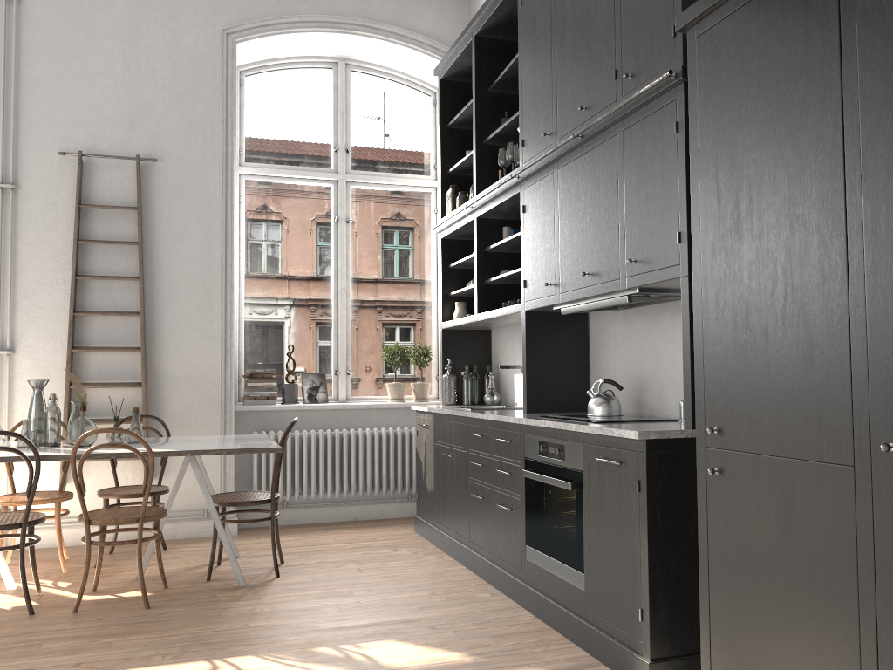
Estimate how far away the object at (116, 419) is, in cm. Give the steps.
Endpoints: (109, 395), (110, 443)
Physical span ≈ 27.8 cm
Span in the image = √((110 − 109)² + (443 − 395)²) = 48 px
Focal length ≈ 770 px
Depth = focal length × physical span ÷ span in the image = 770 × 27.8 ÷ 48 = 446.0 cm
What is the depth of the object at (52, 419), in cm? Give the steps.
Endpoints: (53, 393), (53, 446)
Physical span ≈ 30.8 cm
Span in the image = 446 − 393 = 53 px
Depth = focal length × physical span ÷ span in the image = 770 × 30.8 ÷ 53 = 447.5 cm
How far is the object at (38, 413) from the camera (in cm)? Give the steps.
Endpoints: (39, 379), (36, 446)
Physical span ≈ 39.6 cm
Span in the image = √((39 − 36)² + (446 − 379)²) = 67 px
Depth = focal length × physical span ÷ span in the image = 770 × 39.6 ÷ 67 = 455.1 cm
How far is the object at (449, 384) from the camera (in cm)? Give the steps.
Endpoints: (449, 358), (448, 405)
Physical span ≈ 35.3 cm
Span in the image = √((449 − 448)² + (405 − 358)²) = 47 px
Depth = focal length × physical span ÷ span in the image = 770 × 35.3 ÷ 47 = 578.3 cm
